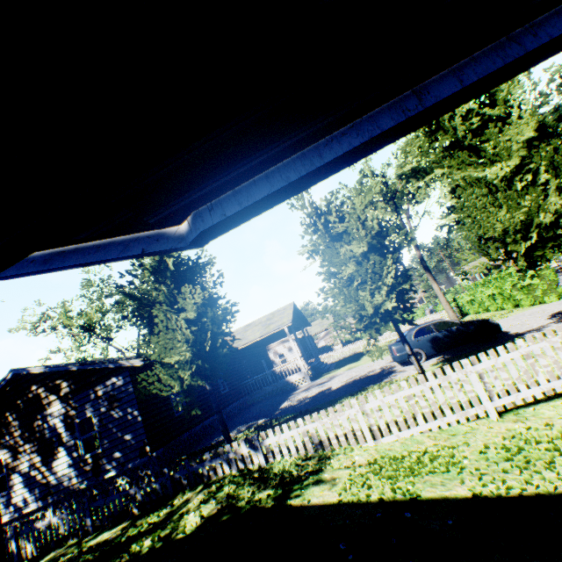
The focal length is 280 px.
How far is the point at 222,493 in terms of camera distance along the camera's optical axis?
6520 millimetres

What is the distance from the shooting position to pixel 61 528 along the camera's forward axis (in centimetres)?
805

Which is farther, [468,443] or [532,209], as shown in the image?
[532,209]

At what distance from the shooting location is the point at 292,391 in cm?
1848

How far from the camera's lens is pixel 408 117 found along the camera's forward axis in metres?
1.41

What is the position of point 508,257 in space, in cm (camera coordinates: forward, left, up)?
(812, -659, 67)

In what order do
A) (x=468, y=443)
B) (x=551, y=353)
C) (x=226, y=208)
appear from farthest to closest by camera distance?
(x=551, y=353)
(x=468, y=443)
(x=226, y=208)

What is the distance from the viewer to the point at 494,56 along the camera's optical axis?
1362mm

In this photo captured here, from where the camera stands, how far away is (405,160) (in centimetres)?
3086

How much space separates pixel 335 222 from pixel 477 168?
178 inches

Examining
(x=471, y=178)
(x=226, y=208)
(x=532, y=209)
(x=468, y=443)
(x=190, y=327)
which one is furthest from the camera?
(x=190, y=327)

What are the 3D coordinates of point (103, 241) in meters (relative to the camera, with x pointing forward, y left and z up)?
(1.83, 1.16, 0.26)

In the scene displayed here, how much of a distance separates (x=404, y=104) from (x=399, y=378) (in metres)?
11.7

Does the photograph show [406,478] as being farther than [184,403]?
No

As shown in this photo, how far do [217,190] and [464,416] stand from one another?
7.40m

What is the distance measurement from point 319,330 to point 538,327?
36.8 meters

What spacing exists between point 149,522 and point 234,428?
6.67 m

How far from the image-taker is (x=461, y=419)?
6.32 m

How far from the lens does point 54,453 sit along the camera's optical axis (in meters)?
11.9

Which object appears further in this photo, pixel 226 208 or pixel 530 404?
pixel 530 404

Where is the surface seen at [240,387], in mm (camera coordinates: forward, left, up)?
(20703, 3008, -7861)

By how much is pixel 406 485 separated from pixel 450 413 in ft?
7.92

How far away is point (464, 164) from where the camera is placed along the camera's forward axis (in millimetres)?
8797
